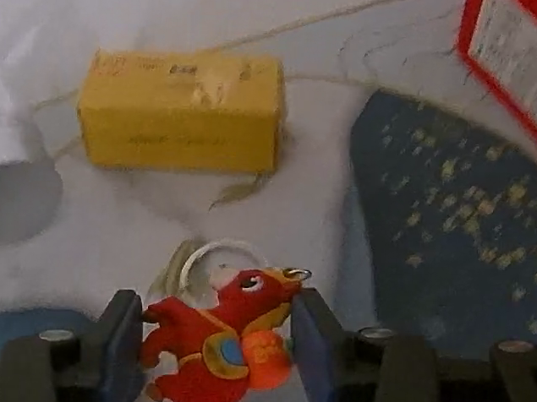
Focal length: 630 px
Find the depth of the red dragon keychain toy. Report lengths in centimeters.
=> Depth: 14.1 cm.
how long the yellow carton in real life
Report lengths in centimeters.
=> Probably 7.0 cm.
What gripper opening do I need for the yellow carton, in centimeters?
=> It measures about 4.1 cm.
